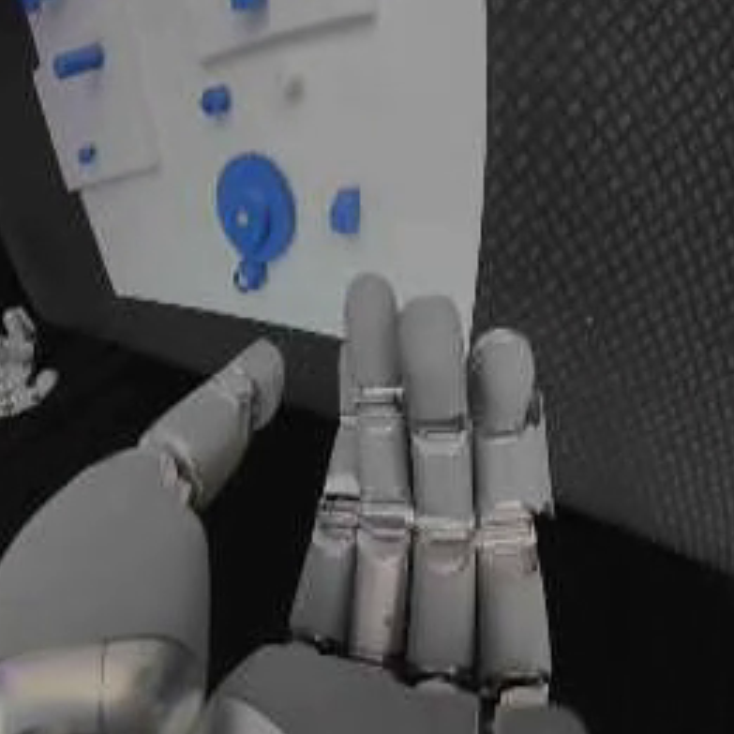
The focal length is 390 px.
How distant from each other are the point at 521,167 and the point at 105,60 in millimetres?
286

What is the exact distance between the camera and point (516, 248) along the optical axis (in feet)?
0.679

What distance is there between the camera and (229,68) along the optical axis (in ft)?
0.687

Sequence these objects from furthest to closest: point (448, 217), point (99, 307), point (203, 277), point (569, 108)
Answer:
point (99, 307)
point (203, 277)
point (448, 217)
point (569, 108)

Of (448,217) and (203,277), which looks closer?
(448,217)

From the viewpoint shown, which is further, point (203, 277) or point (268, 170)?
point (203, 277)

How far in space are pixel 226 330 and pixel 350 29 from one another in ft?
0.768

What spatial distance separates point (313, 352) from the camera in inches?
11.84

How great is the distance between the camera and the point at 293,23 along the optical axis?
0.177 m

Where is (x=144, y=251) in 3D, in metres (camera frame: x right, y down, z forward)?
(-0.209, -0.096, 0.330)

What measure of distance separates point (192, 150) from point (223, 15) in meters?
0.088

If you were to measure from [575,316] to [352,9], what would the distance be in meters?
0.170

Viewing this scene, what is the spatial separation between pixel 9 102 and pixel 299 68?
0.414m

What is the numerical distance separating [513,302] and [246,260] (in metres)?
0.176

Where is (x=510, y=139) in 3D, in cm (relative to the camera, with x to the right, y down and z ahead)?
(7.4, -9.0, 18.1)

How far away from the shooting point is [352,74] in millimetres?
190

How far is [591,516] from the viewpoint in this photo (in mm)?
258

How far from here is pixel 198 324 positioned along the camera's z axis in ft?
1.164

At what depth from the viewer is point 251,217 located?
240mm

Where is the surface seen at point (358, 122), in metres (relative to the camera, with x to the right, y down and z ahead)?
(-0.001, -0.108, 0.202)

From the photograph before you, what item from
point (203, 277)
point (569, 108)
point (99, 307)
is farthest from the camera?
point (99, 307)

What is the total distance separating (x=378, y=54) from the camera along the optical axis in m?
0.180

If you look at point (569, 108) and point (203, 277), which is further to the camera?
point (203, 277)
